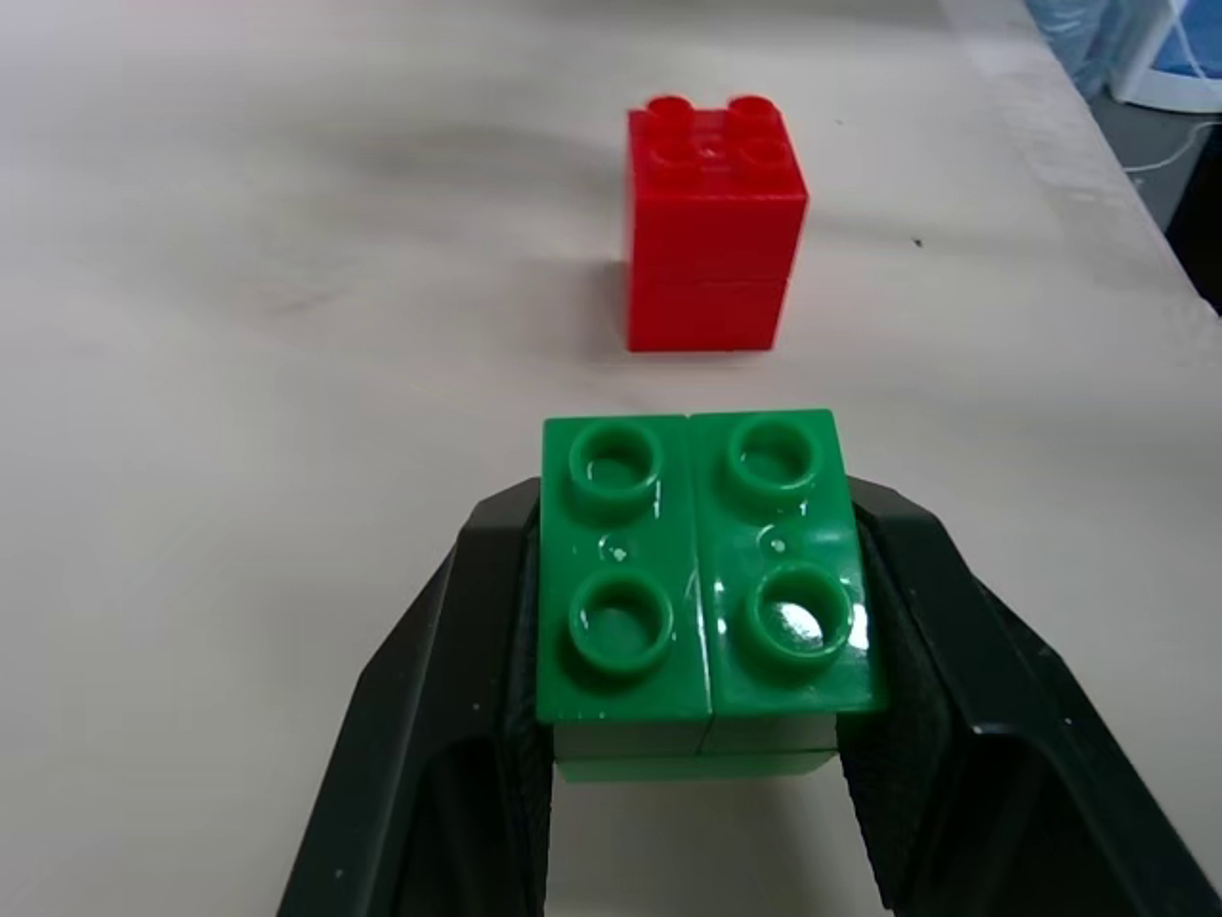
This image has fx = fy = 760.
Prompt: Taking image rows numbered from the bottom, is the row of the red cube at <713, 226> minus the row of the green cube at <701, 574> negative or positive?
Options: negative | positive
Response: positive

Prompt: If the two objects were actually the same size, which would look bigger in the image, the green cube at <701, 574> or the red cube at <713, 226>?
Options: the green cube | the red cube
Response: the green cube

